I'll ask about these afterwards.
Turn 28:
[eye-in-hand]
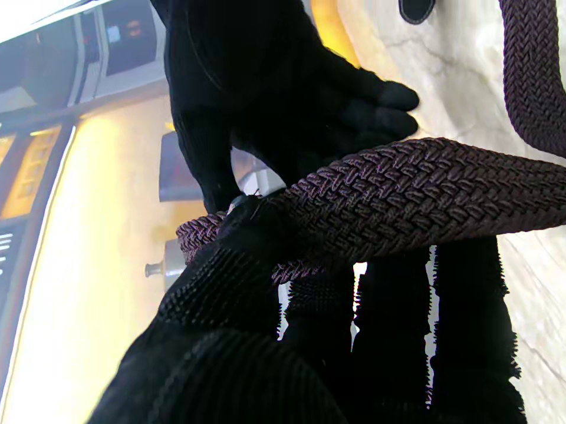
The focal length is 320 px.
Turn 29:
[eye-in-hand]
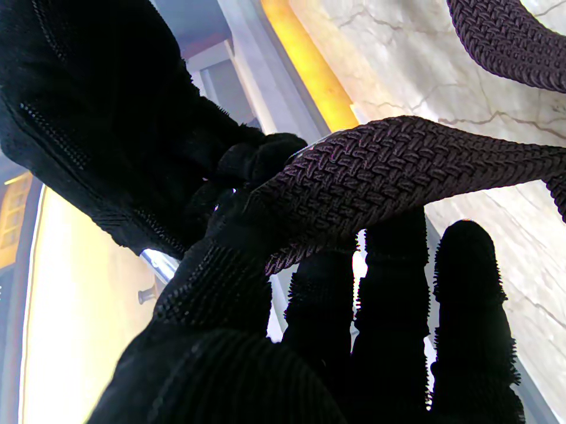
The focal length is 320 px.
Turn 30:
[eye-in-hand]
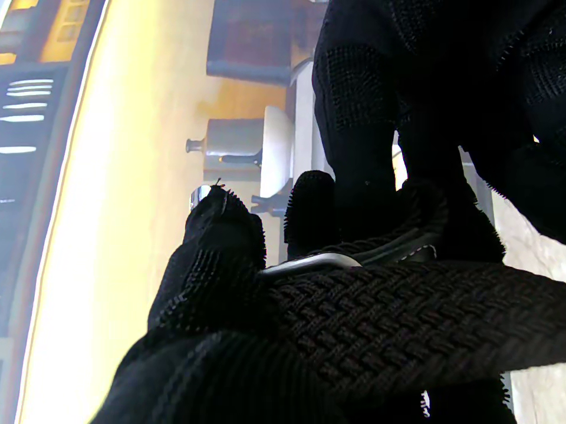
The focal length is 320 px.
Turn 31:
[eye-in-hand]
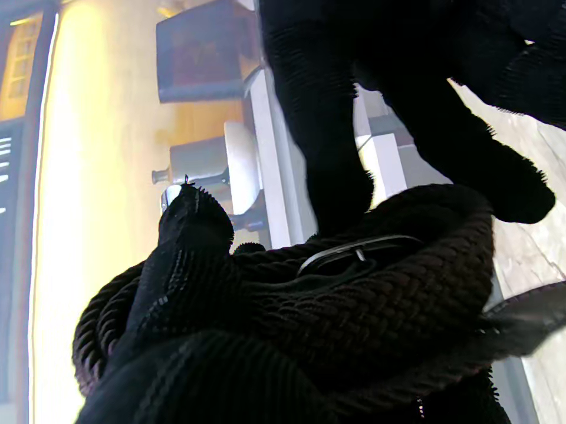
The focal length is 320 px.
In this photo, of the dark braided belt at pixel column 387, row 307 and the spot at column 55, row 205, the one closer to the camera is the dark braided belt at pixel column 387, row 307.
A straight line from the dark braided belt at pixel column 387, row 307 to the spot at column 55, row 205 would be 584 millimeters long.
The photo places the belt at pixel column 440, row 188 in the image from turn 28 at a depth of 88 millimeters.
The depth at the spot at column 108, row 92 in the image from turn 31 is 565 millimeters.
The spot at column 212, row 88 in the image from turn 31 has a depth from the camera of 528 millimeters.
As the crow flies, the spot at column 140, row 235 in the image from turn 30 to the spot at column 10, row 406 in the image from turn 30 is 270 millimeters.
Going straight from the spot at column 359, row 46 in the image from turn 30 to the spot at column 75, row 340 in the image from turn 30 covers 513 millimeters.
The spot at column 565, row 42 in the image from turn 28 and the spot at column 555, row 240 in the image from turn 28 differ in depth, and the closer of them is the spot at column 565, row 42 in the image from turn 28.
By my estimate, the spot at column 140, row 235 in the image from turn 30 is 477 millimeters from the camera.
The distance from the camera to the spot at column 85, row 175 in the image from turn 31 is 527 millimeters.
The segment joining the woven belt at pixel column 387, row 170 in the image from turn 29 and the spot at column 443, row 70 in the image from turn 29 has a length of 198 millimeters.
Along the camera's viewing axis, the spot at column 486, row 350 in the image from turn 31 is 70 millimeters out.
